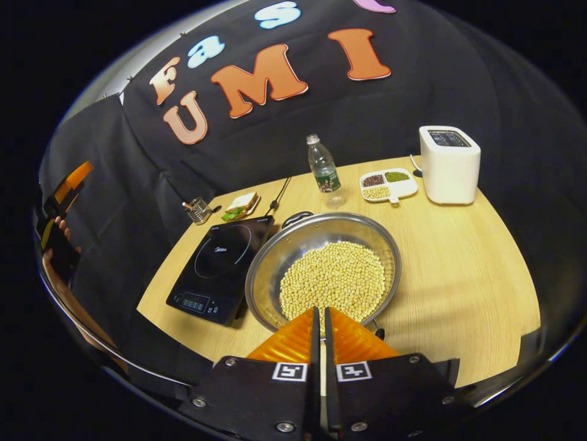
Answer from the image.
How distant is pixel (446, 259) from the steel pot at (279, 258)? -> Around 32 cm, point to point.
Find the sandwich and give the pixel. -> (239, 206)
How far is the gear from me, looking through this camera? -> I can't tell, because I don't see any gear.
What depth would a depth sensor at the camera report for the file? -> I don't see a file.
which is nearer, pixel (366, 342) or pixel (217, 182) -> That would be pixel (366, 342).
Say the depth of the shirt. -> This photo doesn't show any shirt.
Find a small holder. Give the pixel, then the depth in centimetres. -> (198, 211), 78 cm
